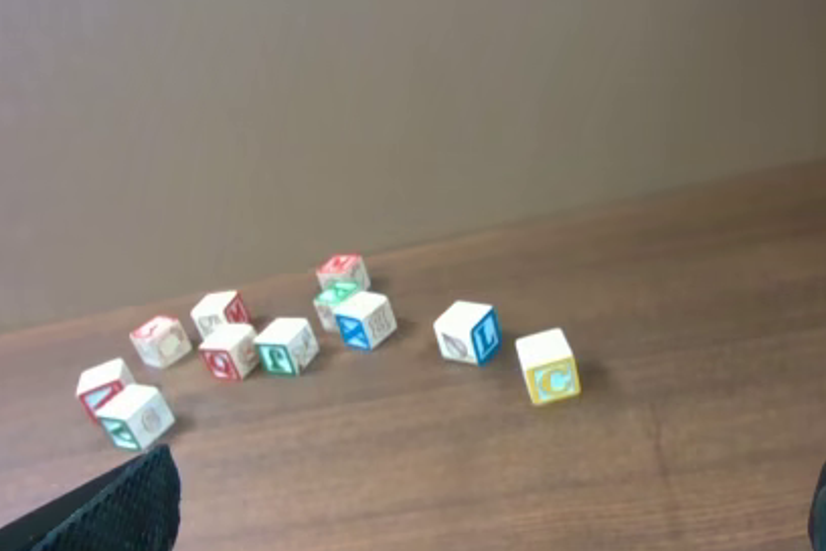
Prompt: Is the green-faced cube located at <288, 341> leftwards compared to the claw? Answer yes or no.
Response: yes

Prompt: Do I correct left or right to get aligned with the numbered cube located at <545, 351>?
Response: right

Prompt: 100 mm forward along the gripper axis — would that still leave it short of the numbered cube located at <545, 351>? Answer yes or no.
Response: yes

Prompt: Would a 100 mm advance of the TCP along its approach vector fall short of the green-faced cube located at <288, 341>? Answer yes or no.
Response: yes

